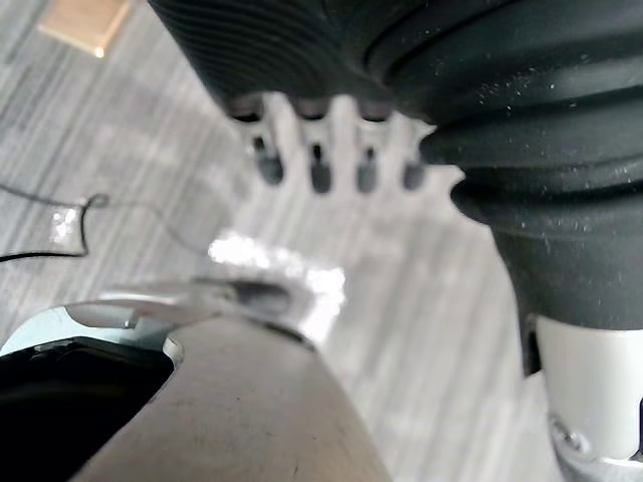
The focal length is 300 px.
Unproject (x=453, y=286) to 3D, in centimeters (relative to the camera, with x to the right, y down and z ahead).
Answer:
(25.7, 7.7, 63.2)

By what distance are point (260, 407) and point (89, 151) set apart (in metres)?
0.645

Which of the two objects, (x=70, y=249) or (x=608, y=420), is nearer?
(x=608, y=420)

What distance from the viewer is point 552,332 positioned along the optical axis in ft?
0.238

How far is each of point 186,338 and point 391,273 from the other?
0.521 meters

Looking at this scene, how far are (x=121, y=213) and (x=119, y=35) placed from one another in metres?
0.330

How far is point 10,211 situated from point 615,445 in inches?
30.42

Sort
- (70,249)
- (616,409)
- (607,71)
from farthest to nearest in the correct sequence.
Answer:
(70,249)
(616,409)
(607,71)

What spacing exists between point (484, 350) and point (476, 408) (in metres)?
0.123

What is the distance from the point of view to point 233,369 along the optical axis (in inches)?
4.09

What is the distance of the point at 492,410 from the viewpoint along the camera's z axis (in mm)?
655

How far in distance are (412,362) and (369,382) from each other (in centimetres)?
9.7

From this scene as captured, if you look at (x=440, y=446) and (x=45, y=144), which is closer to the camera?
(x=45, y=144)

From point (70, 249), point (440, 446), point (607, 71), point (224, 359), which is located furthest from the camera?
point (440, 446)

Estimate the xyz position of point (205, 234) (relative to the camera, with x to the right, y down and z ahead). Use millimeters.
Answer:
(-229, -28, 554)

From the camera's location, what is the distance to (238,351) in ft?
0.385

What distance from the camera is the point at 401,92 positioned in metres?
0.066

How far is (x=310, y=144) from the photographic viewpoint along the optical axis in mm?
148

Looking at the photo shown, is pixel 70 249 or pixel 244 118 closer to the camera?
pixel 244 118

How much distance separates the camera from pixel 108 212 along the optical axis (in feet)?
1.756

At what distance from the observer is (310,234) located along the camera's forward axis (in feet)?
1.906

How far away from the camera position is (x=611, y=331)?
62 mm

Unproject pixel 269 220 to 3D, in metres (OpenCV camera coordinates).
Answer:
(-0.115, -0.056, 0.571)
